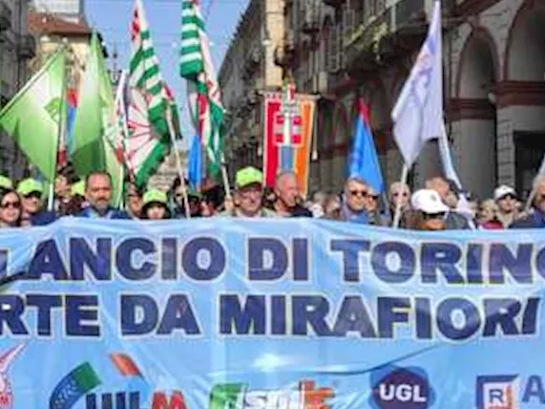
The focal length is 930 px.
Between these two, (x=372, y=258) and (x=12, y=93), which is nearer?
(x=372, y=258)

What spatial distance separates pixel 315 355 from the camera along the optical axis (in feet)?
19.4

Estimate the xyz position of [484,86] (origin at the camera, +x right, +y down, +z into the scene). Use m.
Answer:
(5.58, -3.15, 25.35)

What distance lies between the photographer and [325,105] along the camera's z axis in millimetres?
46688

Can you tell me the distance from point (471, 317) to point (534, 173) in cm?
1683

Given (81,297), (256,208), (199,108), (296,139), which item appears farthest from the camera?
(296,139)

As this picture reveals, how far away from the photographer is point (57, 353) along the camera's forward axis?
570 centimetres

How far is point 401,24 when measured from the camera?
28.7 metres

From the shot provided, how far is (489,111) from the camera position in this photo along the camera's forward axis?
25306 millimetres

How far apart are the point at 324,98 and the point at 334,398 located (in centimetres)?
4040

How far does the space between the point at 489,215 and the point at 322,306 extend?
5436 millimetres

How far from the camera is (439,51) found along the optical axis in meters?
7.76

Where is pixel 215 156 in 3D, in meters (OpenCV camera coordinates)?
(-0.62, -0.52, 9.96)

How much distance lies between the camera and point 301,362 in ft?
19.4

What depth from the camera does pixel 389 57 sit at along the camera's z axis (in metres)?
32.8

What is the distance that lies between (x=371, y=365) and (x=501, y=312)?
88 cm

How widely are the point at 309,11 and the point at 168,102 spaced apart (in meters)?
43.1

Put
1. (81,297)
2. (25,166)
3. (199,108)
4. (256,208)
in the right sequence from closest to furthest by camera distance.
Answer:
(81,297)
(256,208)
(199,108)
(25,166)

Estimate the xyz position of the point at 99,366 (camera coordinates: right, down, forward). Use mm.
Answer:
(-1071, 1001, 5738)

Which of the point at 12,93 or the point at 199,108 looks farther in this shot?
the point at 12,93

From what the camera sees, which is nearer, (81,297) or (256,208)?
(81,297)

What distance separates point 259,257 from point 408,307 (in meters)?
0.98

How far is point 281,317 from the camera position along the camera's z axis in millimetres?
5937
